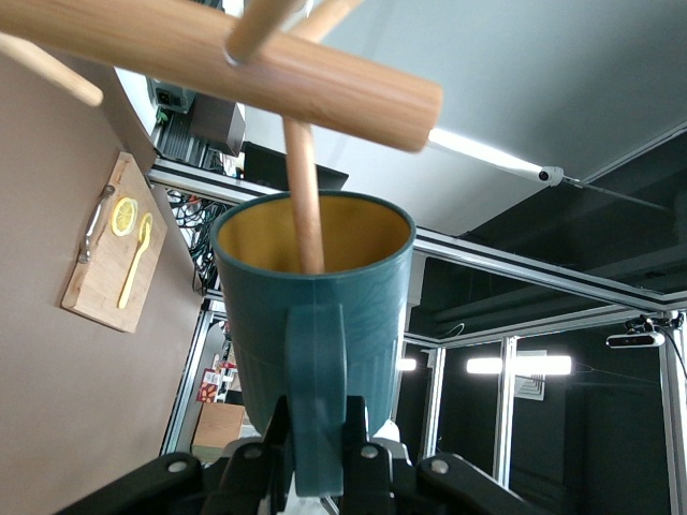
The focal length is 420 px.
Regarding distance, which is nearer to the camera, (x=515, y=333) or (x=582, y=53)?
(x=515, y=333)

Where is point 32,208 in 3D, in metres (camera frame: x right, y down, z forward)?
(-0.327, -0.056, 0.429)

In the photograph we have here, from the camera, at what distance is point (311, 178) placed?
0.480ft

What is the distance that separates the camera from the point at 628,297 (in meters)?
0.939

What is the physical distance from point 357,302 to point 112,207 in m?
0.582

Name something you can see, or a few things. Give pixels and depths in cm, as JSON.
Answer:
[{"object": "thin peg", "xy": [305, 189], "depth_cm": 14.6}]

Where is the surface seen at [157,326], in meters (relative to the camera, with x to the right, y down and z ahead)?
(-0.513, 0.175, 1.122)

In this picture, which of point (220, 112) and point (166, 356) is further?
point (166, 356)

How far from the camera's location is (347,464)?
11.4 cm

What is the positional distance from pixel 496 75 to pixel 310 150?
2.943 m

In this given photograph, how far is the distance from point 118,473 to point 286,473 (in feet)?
4.016

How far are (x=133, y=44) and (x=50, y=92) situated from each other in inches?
15.58

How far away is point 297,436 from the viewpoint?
0.428 feet

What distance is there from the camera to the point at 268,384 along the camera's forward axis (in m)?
0.160

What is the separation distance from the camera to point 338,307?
137mm

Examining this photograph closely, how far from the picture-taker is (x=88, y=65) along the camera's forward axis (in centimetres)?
47.3

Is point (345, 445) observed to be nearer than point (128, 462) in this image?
Yes

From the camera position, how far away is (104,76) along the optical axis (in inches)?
20.28
